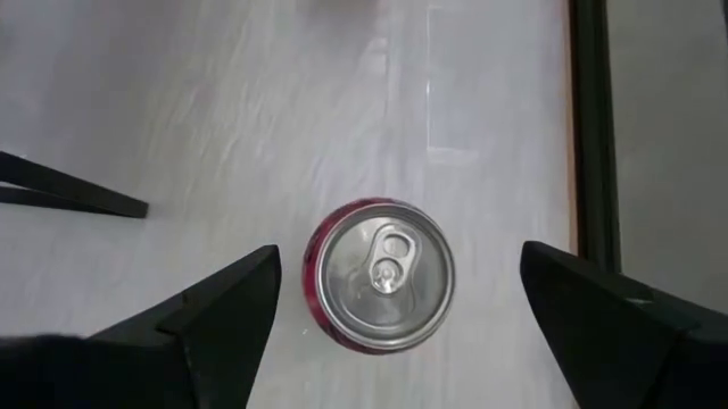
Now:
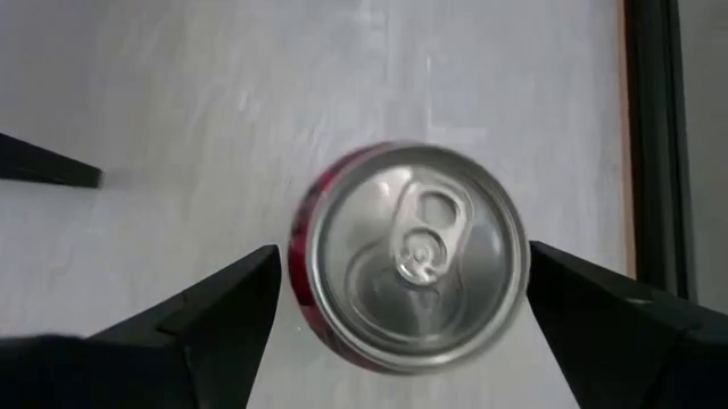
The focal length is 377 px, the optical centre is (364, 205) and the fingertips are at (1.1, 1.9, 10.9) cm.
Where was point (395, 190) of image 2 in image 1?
[370, 234]
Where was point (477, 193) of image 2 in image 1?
[424, 234]
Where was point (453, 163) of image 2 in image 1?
[408, 215]
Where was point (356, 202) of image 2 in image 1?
[345, 241]
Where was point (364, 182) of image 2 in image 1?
[351, 229]
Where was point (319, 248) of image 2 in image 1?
[322, 272]
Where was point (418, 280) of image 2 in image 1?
[384, 290]
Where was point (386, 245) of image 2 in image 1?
[364, 269]
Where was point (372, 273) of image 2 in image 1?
[356, 287]
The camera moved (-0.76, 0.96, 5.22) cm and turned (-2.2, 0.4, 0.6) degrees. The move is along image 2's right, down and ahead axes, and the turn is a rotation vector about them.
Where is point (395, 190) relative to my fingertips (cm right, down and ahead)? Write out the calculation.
Match in image 1: (370, 234)
Lens distortion: small
Without the rotation = (370, 234) rotated by (2.2, -0.4, -0.6) degrees = (368, 219)
Disparity in y = 219 - 190 = 29 px
Pixels from centre = 219 - 205 = 14 px
Depth = (focal length * move down - pixels from centre * move ahead) / disparity = (377 * 0.96 - 14 * 5.22) / 29 = (361.92 - 73.08) / 29 = 288.84 / 29 = 10.0 cm
Right of the camera = (x - centre x) * depth / focal length = (395 - 364) * 10.0 / 377 = 0.8 cm
Down from the camera = (y - centre y) * depth / focal length = (190 - 205) * 10.0 / 377 = -0.4 cm
From the fingertips = (right, down, depth) - fingertips = (0.8, -0.4, 10.0) - (1.1, 1.9, 10.9) = (-0.3, -2.3, -0.9) cm
Between the fingers? no
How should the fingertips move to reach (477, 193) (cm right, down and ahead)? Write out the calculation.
Match in image 1: (424, 234)
Lens distortion: small
Without the rotation = (424, 234) rotated by (2.2, -0.4, -0.6) degrees = (421, 219)
Disparity in x = 421 - 477 = -56 px
Pixels from centre = 421 - 364 = 57 px
Depth = (focal length * move right - pixels from centre * move ahead) / disparity = (377 * (-0.76) - 57 * 5.22) / (-56) = (-286.52 - 297.54) / (-56) = -584.06 / (-56) = 10.4 cm
Right of the camera = (x - centre x) * depth / focal length = (477 - 364) * 10.4 / 377 = 3.1 cm
Down from the camera = (y - centre y) * depth / focal length = (193 - 205) * 10.4 / 377 = -0.3 cm
From the fingertips = (right, down, depth) - fingertips = (3.1, -0.3, 10.4) - (1.1, 1.9, 10.9) = (2.0, -2.2, -0.5) cm
Between the fingers? no
